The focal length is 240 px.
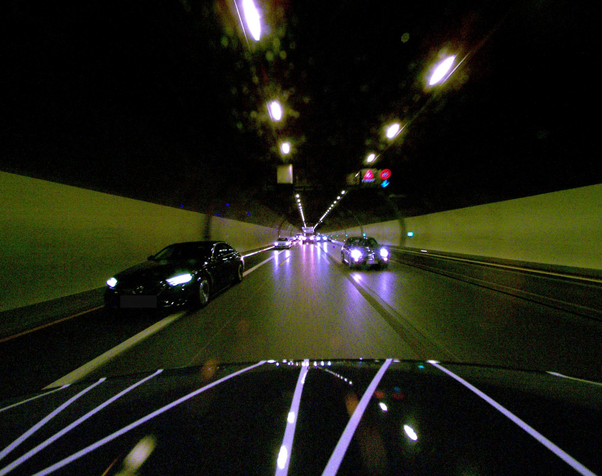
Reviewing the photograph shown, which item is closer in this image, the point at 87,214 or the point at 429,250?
the point at 87,214

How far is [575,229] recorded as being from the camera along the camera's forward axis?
353 inches

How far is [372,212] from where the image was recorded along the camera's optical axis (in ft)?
112

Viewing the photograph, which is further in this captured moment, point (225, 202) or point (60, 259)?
point (225, 202)

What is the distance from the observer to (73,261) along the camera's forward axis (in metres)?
7.08

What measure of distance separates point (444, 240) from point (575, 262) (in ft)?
30.0

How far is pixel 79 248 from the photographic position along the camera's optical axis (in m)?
7.32

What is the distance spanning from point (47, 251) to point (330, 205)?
156 ft

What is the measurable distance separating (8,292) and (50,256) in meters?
1.22

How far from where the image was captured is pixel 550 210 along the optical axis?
9816 mm

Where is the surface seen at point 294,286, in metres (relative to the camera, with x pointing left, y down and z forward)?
(0.20, 1.59, 8.05)

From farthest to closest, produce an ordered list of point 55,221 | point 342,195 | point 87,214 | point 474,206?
1. point 342,195
2. point 474,206
3. point 87,214
4. point 55,221

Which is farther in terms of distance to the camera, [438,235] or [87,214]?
[438,235]

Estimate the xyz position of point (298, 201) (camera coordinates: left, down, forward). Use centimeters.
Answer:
(32, -638, 4311)

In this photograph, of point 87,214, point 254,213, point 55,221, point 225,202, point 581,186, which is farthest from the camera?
point 254,213

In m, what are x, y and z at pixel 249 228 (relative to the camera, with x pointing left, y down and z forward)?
(5.73, -1.05, 27.45)

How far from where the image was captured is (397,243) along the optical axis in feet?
89.7

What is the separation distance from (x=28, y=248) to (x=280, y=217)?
134 feet

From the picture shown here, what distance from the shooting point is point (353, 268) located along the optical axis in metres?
11.5

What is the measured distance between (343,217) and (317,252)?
35619 mm

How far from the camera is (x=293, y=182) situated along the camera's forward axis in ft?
66.6

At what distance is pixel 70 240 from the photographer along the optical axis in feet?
23.1

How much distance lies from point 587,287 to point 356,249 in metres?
7.82
